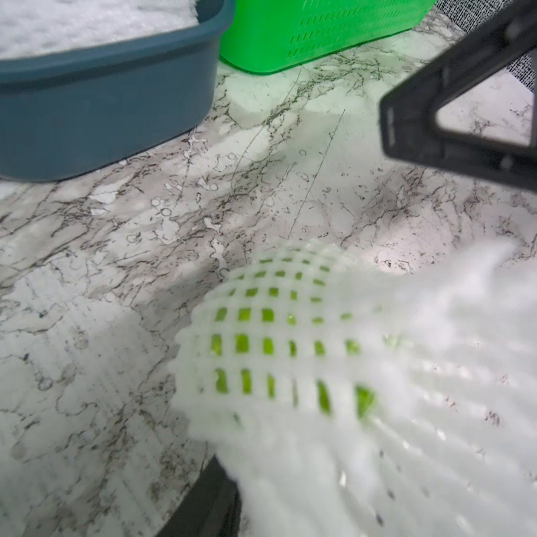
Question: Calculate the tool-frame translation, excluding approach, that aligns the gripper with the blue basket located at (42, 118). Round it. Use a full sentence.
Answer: In the tool frame, pointing the fingers straight at the blue basket located at (42, 118) calls for a shift of 10 cm to the left and 9 cm up.

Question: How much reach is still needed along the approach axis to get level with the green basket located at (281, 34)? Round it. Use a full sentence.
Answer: Projected onto the approach axis, the distance from the fingertips to the green basket located at (281, 34) comes to 20 cm.

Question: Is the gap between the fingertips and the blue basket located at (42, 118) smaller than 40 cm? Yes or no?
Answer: Yes

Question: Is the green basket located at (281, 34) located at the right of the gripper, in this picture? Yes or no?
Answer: No

